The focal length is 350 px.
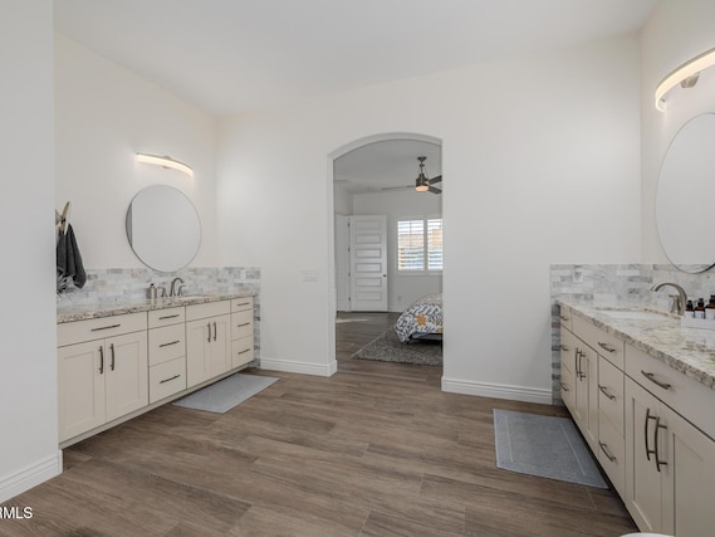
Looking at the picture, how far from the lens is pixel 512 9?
243 cm

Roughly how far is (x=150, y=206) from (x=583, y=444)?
397 centimetres

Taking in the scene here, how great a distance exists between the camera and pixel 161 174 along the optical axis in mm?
3417

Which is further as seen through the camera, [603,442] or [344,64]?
[344,64]

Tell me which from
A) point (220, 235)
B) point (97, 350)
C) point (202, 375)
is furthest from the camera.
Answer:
point (220, 235)

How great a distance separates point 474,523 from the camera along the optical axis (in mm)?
1597

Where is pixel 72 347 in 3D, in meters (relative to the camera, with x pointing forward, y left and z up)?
(2.11, 1.77, -0.49)

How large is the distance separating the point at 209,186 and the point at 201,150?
0.40 meters

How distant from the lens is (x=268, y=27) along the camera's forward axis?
99.5 inches

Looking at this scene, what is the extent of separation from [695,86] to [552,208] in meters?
1.08

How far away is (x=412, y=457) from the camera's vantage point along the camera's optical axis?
84.4 inches

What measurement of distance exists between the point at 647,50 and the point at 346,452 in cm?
348

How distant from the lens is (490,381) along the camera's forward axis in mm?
3111

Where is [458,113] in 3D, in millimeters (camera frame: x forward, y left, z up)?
(3163, -892, 1384)

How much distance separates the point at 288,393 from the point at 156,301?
55.9 inches

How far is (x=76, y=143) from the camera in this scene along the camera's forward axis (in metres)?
2.66

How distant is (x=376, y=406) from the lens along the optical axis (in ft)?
9.44

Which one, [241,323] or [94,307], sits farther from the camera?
[241,323]

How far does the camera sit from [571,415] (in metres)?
2.66

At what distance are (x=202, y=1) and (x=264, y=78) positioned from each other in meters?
1.00

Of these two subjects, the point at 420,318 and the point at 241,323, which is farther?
the point at 420,318

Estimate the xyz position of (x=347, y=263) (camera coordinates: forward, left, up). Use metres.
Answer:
(8.32, 0.26, 0.12)

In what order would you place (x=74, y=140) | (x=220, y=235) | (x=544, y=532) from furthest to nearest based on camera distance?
(x=220, y=235) → (x=74, y=140) → (x=544, y=532)
